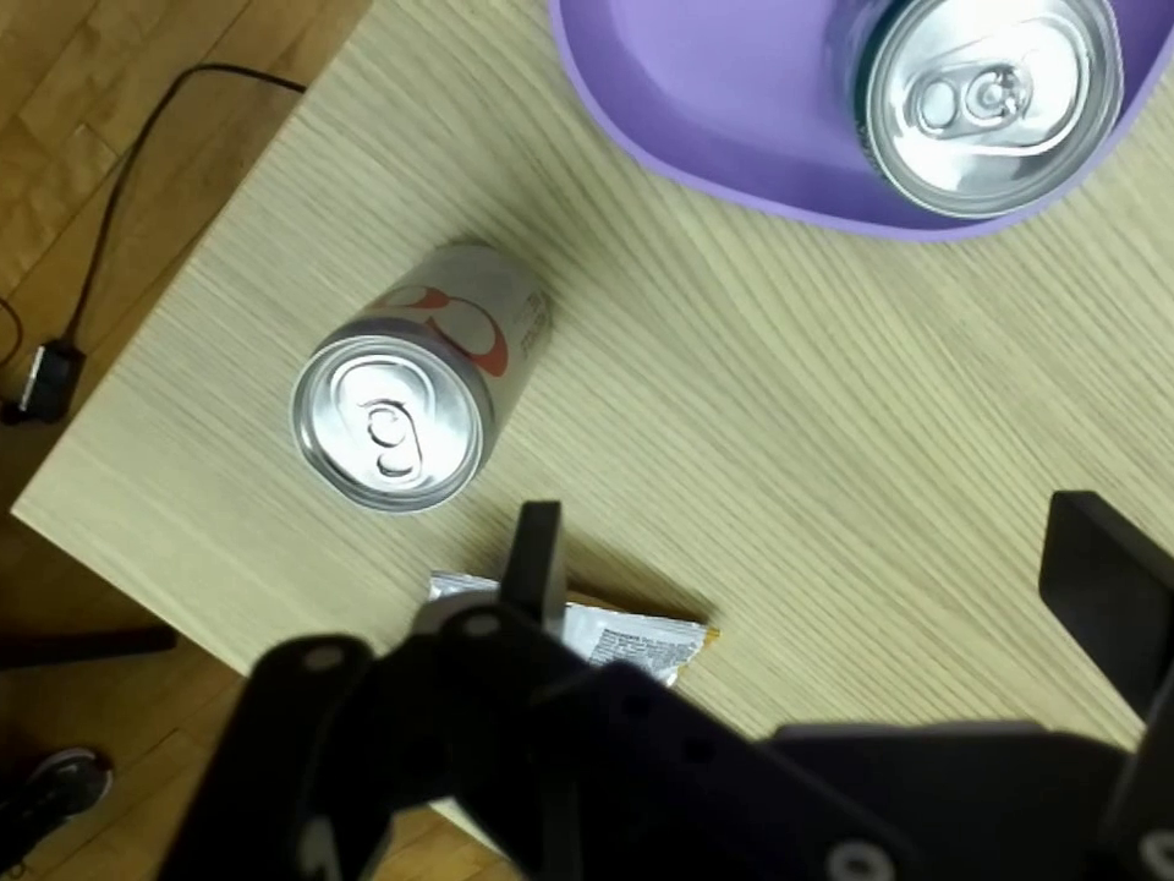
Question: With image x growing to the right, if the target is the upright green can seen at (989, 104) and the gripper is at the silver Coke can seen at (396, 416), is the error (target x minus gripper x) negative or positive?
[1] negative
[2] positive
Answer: [2] positive

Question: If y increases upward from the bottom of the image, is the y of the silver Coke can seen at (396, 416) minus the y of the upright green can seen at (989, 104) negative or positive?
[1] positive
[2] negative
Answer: [2] negative

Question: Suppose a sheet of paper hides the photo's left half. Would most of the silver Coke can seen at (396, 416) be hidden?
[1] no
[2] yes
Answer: [2] yes

